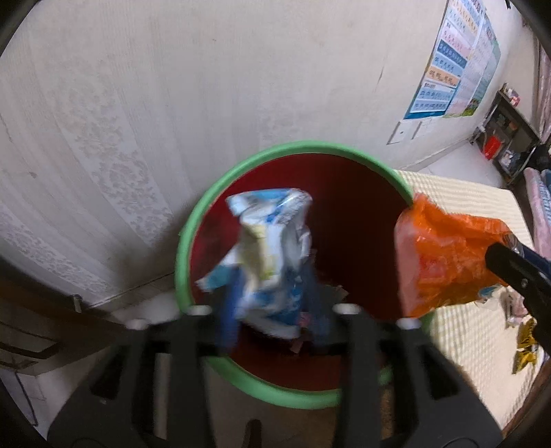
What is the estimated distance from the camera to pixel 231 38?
6.81 inches

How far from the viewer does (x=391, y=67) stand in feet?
0.991

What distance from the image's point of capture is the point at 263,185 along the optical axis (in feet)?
0.792

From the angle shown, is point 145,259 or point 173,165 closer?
point 173,165

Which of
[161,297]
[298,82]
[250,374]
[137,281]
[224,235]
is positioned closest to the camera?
[250,374]

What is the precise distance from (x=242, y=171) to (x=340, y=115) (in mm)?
274

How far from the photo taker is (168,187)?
0.309 metres

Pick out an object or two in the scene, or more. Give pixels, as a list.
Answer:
- orange bag [444, 262]

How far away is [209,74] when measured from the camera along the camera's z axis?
7.89 inches

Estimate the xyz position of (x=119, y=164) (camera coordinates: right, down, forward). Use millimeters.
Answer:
(-209, -72, 225)

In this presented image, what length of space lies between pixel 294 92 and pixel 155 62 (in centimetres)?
20.5

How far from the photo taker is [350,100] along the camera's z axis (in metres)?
0.345

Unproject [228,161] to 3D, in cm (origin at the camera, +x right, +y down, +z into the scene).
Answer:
(-7.5, -9.2, 33.5)

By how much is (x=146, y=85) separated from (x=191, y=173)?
0.163 meters

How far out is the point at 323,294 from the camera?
89 mm

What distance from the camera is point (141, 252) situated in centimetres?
39.4

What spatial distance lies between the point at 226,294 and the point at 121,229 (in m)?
0.341

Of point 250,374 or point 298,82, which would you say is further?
point 298,82
